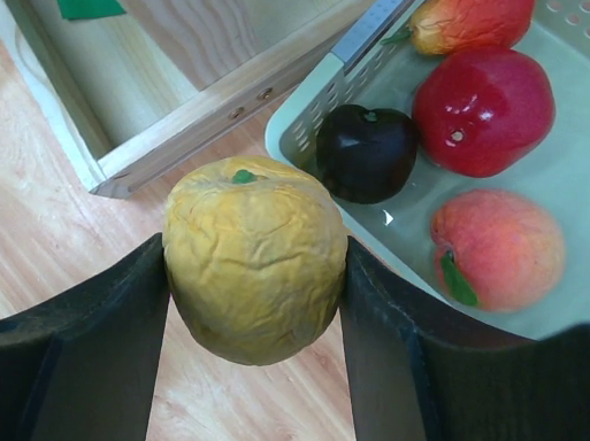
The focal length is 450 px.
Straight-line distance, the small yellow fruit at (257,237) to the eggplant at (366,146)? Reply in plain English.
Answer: Somewhere around 6.3 inches.
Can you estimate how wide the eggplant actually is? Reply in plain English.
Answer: roughly 2.3 inches
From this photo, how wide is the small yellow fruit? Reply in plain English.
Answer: roughly 1.9 inches
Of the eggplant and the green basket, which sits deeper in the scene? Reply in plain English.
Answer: My answer is the green basket.
